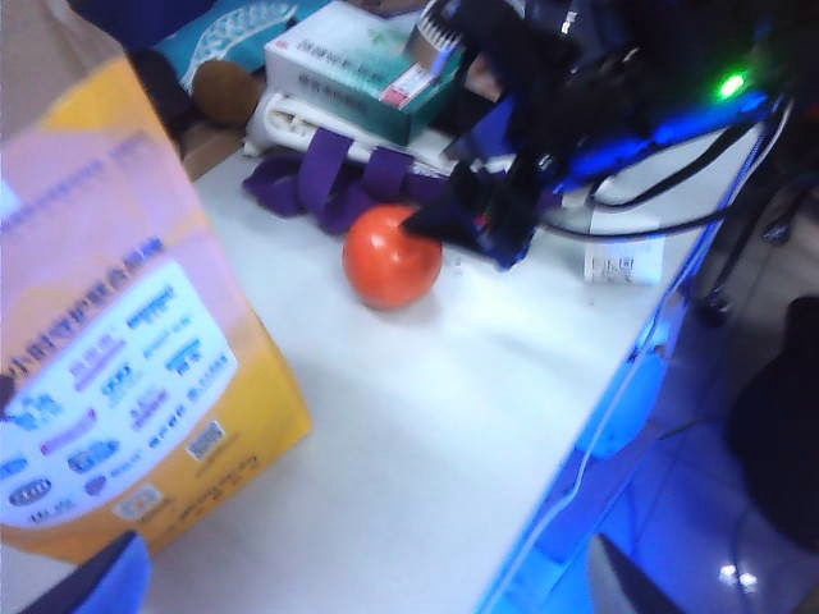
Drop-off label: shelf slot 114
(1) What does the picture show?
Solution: A white tabletop holds a yellow printed bag, a shiny round red-orange object, purple straps and a green and white box, with a dark robotic arm reaching in from the upper right.
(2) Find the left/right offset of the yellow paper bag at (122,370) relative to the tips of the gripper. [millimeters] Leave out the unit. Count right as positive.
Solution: -113
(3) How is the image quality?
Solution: Blurry, with bright glare and blue light
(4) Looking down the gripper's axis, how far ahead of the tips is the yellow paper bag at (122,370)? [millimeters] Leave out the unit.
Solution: 129
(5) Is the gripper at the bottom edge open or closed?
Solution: Open
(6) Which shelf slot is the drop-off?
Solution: The drop-off is shelf slot 114.
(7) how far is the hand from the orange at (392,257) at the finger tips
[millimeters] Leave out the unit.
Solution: 331
